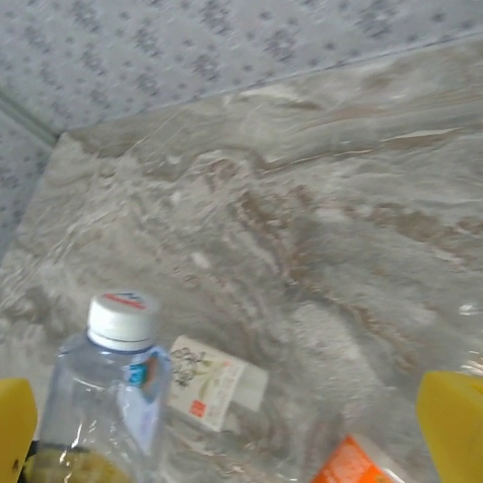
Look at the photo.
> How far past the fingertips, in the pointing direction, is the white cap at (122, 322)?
7.3 centimeters
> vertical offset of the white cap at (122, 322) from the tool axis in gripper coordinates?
down by 3.3 centimeters
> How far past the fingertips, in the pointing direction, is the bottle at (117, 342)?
7.2 centimeters
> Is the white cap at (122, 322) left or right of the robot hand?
left
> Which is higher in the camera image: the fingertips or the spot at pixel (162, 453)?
the fingertips
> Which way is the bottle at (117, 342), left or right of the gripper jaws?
left
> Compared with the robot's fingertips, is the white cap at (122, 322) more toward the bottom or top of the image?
top
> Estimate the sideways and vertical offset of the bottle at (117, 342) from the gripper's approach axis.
left by 4.7 centimeters, then down by 4.3 centimeters
